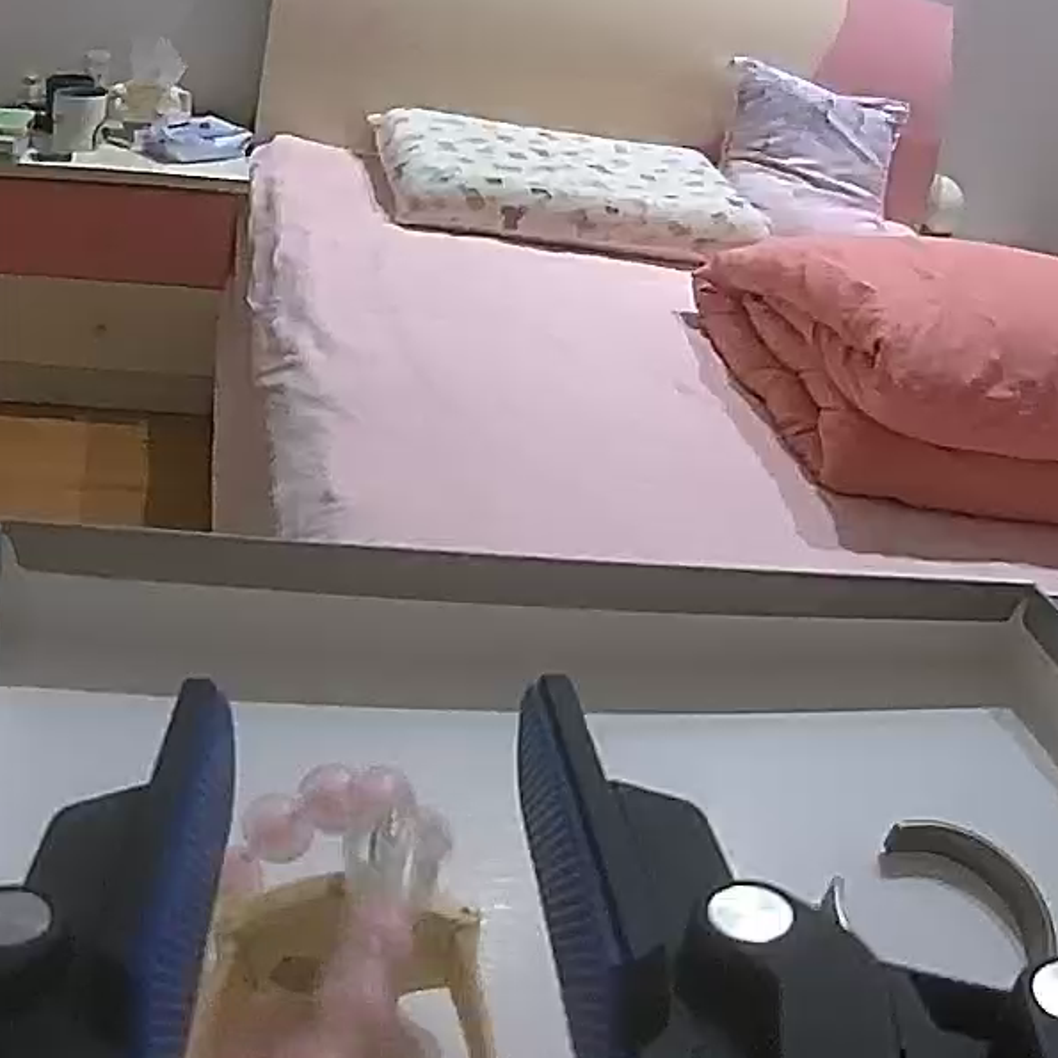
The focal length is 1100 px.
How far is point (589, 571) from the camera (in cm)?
29.4
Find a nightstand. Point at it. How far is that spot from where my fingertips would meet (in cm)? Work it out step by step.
Where the fingertips would meet: at (376, 729), depth ≈ 13.1 cm
Nightstand: at (109, 251), depth ≈ 181.0 cm
Ahead = object depth − fingertip depth = 181.0 − 13.1 = 167.9 cm
Right of the fingertips ≈ -45.9 cm
Down from the fingertips ≈ -36.4 cm
Total distance = √(ahead² + right² + down²) = √(167.9² + (-45.9)² + (-36.4)²) = 177.8 cm
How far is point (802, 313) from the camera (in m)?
1.256
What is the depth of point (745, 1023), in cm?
6.7
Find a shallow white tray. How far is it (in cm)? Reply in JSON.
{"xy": [809, 710], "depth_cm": 29.9}
